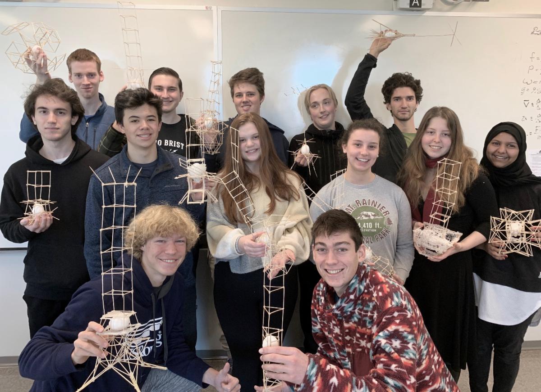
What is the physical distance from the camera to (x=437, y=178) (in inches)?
69.1

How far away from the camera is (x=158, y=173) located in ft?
5.47

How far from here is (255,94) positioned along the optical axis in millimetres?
2240

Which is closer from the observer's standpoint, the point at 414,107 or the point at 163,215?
the point at 163,215

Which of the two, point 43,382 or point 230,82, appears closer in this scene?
point 43,382

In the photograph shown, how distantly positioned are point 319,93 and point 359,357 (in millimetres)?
1616

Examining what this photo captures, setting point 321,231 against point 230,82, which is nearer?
point 321,231

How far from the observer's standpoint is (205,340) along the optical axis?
2641 mm

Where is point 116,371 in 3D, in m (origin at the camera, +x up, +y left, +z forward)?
(-0.63, 0.55, 1.29)

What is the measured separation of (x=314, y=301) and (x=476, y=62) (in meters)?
2.29

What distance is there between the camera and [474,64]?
265 cm

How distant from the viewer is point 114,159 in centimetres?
166

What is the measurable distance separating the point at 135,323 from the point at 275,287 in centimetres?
69

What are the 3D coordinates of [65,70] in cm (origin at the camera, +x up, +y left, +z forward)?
(85, 138, 245)

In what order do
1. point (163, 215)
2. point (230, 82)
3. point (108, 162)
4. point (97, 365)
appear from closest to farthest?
point (97, 365) → point (163, 215) → point (108, 162) → point (230, 82)

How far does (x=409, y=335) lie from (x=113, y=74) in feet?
7.78

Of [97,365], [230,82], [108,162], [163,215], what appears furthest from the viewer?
[230,82]

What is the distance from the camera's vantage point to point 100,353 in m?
1.10

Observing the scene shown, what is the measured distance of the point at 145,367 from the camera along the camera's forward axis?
4.89 ft

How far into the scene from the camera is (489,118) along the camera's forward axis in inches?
107

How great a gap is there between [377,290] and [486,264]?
1086 millimetres

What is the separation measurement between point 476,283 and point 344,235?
47.8 inches

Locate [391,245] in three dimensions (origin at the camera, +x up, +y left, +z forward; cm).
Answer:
(-24, -59, 178)
